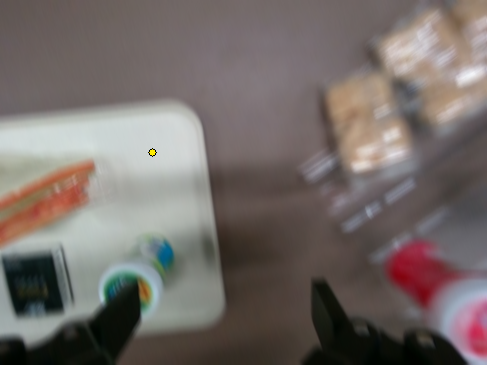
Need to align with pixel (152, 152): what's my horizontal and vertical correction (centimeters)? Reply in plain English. Lining up the fingers on pixel (152, 152) means moving them 9.4 centimetres left and 6.5 centimetres up.
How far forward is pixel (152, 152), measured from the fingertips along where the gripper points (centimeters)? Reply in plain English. Along where the gripper points, the separation between its tips and pixel (152, 152) is 17.3 centimetres.
